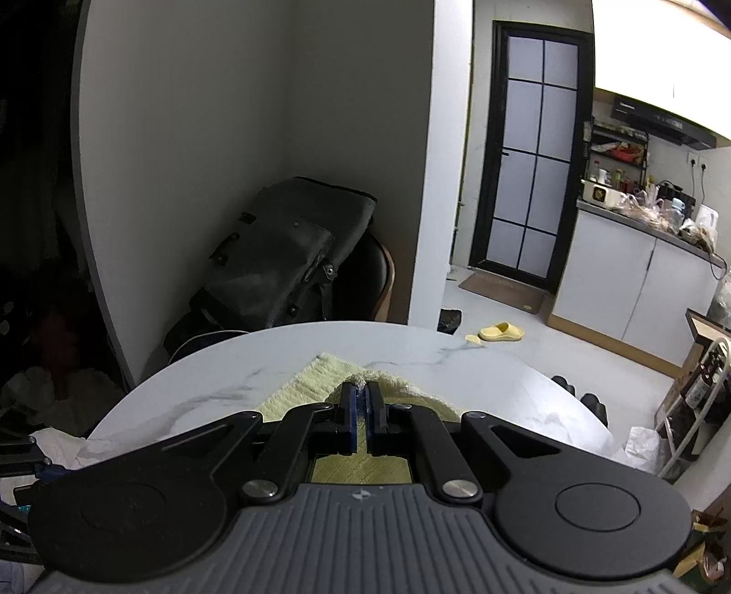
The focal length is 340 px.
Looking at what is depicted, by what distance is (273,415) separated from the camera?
315mm

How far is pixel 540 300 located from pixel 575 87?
1.534 m

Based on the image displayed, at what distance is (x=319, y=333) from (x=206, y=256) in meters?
0.580

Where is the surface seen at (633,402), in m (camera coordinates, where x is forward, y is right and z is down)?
(1.250, 1.354, 0.463)

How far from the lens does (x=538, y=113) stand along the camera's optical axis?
5.872 ft

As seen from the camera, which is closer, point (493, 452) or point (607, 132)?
point (493, 452)

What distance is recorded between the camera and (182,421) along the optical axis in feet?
0.967

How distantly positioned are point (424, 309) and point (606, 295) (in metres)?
1.297

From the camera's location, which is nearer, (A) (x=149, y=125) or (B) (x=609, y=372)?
(A) (x=149, y=125)

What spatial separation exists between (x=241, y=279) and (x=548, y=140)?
2170mm

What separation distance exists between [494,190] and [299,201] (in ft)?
6.194

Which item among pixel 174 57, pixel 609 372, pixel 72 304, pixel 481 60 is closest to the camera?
pixel 174 57

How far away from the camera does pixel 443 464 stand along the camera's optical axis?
0.212 feet

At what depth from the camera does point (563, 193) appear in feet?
6.323

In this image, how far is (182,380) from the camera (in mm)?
347

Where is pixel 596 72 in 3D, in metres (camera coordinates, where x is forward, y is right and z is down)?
(1.156, 1.272, -1.288)

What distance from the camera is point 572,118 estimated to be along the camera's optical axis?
166.2 cm

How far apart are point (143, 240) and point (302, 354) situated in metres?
0.592

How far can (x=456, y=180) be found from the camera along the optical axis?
90.5cm

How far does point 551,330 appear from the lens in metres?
1.817

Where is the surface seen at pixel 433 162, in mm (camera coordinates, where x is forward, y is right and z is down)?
(749, 170, -354)

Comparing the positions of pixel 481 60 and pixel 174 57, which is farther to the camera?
pixel 481 60

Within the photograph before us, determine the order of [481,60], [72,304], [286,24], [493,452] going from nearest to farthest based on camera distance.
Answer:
[493,452] < [286,24] < [72,304] < [481,60]
